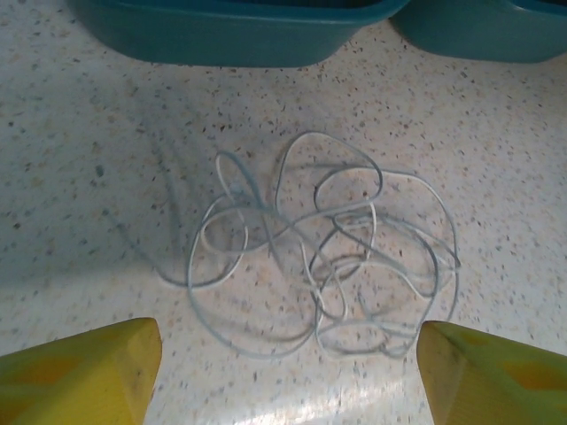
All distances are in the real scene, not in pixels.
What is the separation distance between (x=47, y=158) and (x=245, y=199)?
9.2cm

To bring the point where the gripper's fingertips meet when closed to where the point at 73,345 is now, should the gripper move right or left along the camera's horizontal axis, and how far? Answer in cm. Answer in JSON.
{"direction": "left", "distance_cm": 4.7}

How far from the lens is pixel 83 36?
0.534 ft

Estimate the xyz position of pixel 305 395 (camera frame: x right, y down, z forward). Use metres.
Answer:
(0.011, 0.095, 0.177)

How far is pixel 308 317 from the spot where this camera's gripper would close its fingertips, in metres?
0.09

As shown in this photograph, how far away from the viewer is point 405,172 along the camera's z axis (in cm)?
20.3

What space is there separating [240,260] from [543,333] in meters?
0.20

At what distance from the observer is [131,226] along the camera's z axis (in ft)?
0.53

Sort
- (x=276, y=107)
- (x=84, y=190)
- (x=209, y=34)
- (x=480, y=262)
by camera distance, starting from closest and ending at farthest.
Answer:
1. (x=209, y=34)
2. (x=84, y=190)
3. (x=276, y=107)
4. (x=480, y=262)

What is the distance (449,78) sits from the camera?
8.55 inches

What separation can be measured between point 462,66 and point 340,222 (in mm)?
135

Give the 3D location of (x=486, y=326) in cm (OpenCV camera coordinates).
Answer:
(12.5, 7.0, 21.0)

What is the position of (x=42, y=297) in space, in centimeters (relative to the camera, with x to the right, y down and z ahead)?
(-10.6, 3.8, 15.0)

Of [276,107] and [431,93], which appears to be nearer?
[276,107]

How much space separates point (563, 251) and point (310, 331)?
0.610ft

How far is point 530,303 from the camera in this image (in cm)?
22.0

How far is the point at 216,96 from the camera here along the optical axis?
178 mm

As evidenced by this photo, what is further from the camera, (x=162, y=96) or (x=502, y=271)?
(x=502, y=271)

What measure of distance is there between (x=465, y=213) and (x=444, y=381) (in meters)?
0.16

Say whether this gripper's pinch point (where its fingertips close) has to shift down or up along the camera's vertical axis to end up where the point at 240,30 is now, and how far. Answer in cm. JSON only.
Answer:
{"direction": "up", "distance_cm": 10.2}

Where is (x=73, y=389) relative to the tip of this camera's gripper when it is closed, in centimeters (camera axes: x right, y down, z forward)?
(-3.8, -0.3, -3.4)

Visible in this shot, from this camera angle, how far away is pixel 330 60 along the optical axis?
7.72 inches

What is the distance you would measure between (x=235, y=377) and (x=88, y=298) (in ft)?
0.26

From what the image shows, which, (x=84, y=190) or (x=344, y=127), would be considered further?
(x=344, y=127)

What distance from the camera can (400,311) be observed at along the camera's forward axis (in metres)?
0.20

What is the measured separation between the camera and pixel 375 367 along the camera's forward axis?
0.19 metres

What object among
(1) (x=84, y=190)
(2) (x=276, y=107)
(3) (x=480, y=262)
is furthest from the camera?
(3) (x=480, y=262)
